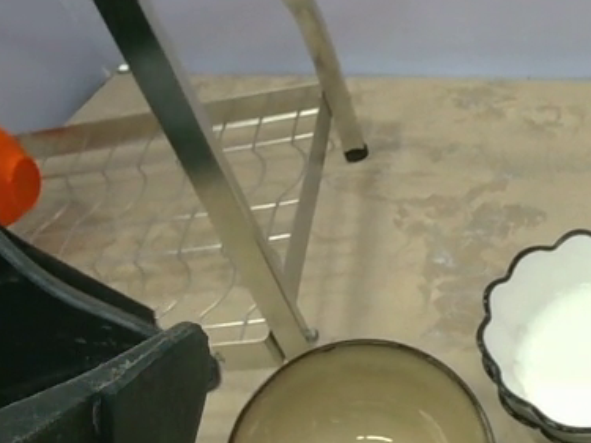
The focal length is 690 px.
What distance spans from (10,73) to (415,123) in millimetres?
505

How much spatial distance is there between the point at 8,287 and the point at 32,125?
2.430 feet

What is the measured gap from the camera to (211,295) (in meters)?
0.583

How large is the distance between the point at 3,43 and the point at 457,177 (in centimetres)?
58.1

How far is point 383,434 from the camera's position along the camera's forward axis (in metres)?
0.365

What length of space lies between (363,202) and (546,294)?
8.65 inches

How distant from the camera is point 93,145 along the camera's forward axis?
2.430 ft

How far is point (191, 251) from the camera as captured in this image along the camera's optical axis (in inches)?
24.89

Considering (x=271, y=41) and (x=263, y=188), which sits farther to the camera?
(x=271, y=41)

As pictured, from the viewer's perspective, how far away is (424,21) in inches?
27.65

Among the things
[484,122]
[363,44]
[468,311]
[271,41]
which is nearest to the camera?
[468,311]

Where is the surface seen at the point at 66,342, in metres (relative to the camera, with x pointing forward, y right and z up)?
(0.232, -0.072, -0.039)

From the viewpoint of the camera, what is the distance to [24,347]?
0.226m

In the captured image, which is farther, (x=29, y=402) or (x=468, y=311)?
(x=468, y=311)

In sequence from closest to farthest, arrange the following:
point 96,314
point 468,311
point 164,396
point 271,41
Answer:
1. point 164,396
2. point 96,314
3. point 468,311
4. point 271,41

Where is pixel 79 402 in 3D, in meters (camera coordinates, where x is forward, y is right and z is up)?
(0.102, -0.030, -0.026)

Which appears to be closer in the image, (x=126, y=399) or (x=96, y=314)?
(x=126, y=399)

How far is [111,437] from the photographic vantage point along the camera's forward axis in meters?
0.106

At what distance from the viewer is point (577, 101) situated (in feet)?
1.981

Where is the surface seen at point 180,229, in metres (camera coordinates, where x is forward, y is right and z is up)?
(0.661, -0.102, -0.008)

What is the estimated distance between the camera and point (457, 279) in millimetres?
505

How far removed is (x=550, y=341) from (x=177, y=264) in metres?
0.344

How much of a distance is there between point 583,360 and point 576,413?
37 millimetres
